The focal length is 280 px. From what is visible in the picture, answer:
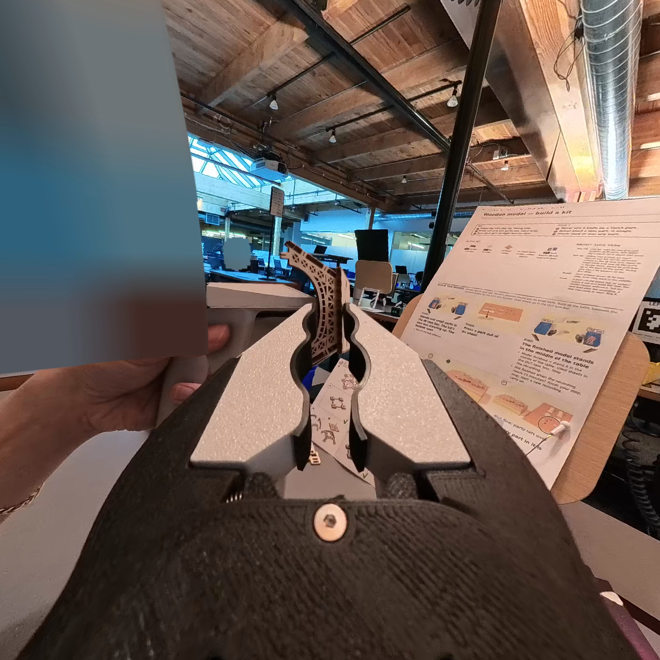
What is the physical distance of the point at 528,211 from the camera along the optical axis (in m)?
0.513

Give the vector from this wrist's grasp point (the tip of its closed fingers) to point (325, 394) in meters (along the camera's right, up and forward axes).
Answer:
(-0.010, -0.141, 0.393)

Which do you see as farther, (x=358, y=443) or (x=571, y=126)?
(x=571, y=126)

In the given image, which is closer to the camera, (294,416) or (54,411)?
(294,416)

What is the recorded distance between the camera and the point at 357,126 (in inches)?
189.47

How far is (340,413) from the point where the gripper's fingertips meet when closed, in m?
0.396

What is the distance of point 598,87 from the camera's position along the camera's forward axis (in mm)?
2212

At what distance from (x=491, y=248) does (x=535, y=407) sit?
297 mm

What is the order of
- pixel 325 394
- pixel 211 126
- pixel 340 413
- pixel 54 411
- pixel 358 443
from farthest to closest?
pixel 211 126, pixel 325 394, pixel 340 413, pixel 54 411, pixel 358 443

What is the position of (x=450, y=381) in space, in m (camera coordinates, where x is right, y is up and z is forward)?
(0.037, -0.016, 0.086)

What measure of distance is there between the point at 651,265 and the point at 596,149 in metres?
4.804

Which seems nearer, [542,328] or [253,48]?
[542,328]

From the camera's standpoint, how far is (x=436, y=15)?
258.7cm

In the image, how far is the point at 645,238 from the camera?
37.5cm

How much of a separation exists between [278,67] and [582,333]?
4.799m

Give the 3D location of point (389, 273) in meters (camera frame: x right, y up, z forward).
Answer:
(0.436, 0.408, 2.010)

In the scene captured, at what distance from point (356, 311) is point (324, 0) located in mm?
3598

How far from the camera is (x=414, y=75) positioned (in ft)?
10.342

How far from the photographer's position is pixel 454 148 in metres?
0.769

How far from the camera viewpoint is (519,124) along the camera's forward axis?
2938mm

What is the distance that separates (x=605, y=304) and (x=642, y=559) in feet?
1.105

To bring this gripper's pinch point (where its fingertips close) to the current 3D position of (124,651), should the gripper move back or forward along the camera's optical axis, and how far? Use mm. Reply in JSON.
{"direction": "back", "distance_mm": 116}

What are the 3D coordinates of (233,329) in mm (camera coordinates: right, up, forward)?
(-57, 0, 163)

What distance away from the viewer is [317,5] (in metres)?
2.382

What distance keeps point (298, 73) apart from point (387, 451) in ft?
16.214

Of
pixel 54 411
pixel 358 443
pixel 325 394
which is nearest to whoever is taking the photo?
pixel 358 443

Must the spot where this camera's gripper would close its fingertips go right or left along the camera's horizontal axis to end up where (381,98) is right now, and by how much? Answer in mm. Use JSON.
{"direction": "right", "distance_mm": 652}
